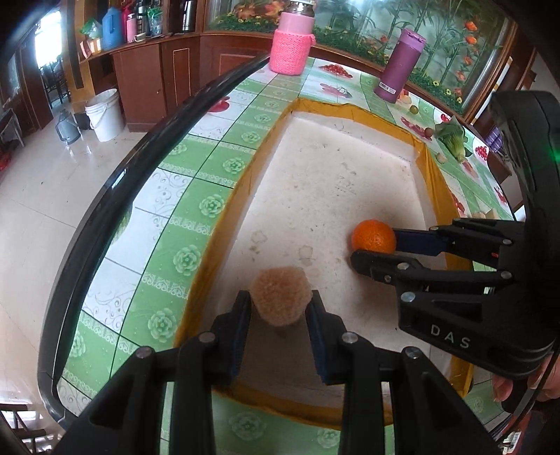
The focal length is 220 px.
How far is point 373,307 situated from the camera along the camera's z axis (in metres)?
0.144

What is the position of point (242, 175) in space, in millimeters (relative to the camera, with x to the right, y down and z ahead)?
(-22, -41, 130)

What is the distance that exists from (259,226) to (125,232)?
0.356 ft

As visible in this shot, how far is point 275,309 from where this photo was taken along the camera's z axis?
9.9 cm

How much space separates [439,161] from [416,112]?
0.234 m

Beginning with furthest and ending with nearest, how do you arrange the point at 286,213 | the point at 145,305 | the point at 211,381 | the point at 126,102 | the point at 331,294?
the point at 126,102 → the point at 286,213 → the point at 331,294 → the point at 145,305 → the point at 211,381

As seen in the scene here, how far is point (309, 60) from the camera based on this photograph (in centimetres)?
43.9

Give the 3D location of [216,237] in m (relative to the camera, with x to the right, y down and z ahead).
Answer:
(-0.032, -0.002, 0.112)

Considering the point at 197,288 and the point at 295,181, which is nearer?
the point at 197,288

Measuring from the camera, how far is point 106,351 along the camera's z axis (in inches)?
3.81

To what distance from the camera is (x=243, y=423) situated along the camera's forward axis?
0.096 meters

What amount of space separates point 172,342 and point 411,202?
26.6cm

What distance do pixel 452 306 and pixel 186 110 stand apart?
308 millimetres

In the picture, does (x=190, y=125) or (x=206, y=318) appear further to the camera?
(x=190, y=125)

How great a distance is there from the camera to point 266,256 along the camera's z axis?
0.150 meters

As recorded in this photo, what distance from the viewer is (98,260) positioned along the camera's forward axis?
12.2cm

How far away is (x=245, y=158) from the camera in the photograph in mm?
198

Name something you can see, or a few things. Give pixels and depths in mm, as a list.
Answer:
- green-checked worktop [196, 195]: 165 mm
- rough tan chunk [280, 296]: 101 mm
